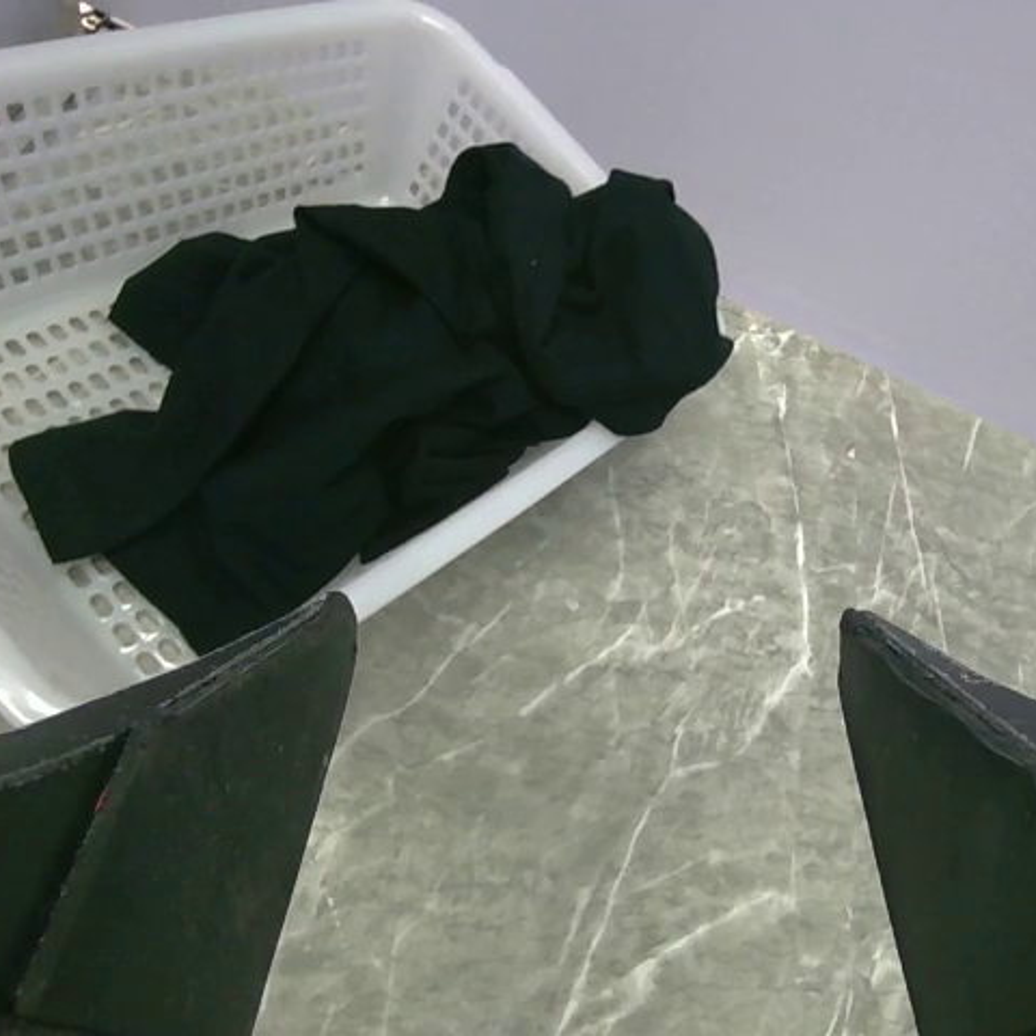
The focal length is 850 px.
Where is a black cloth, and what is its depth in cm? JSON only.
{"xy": [367, 361], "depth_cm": 35.5}
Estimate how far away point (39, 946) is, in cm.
7.2
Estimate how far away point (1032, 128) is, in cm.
48.4
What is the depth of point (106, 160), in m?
0.377
